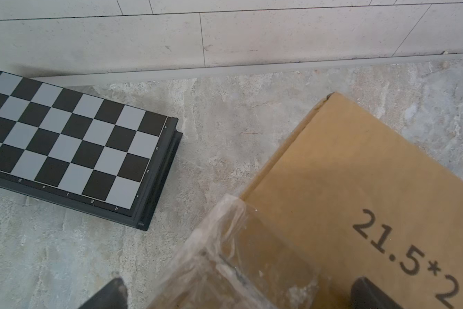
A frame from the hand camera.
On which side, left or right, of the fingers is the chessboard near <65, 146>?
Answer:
That's left.
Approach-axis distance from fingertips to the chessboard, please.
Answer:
The chessboard: 18.2cm.
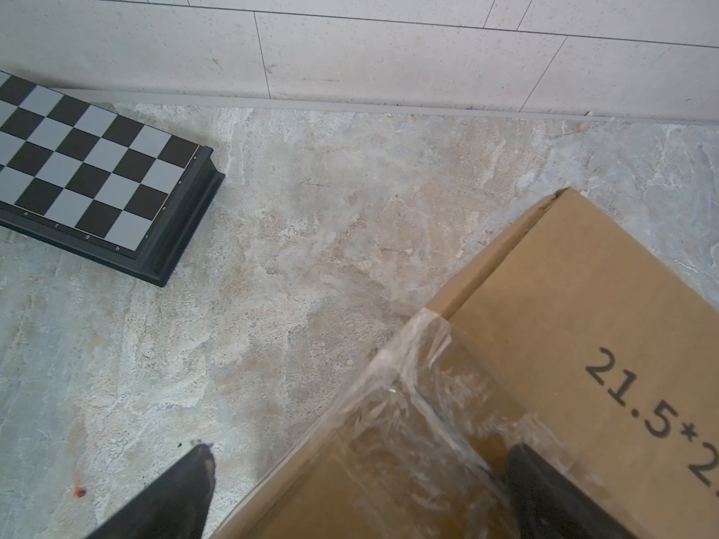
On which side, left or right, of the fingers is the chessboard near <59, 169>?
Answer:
That's left.
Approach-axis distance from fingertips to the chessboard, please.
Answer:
The chessboard: 22.1cm.
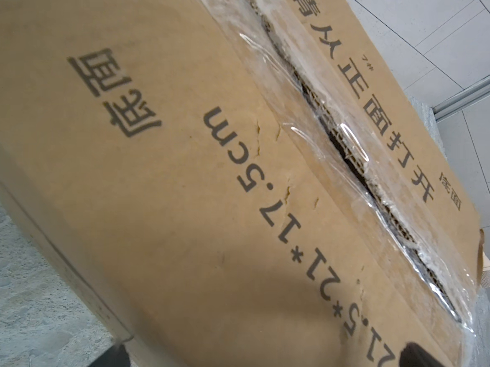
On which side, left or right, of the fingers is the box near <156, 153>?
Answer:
That's left.
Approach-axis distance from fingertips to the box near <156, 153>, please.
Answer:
The box near <156, 153>: 2.0cm.
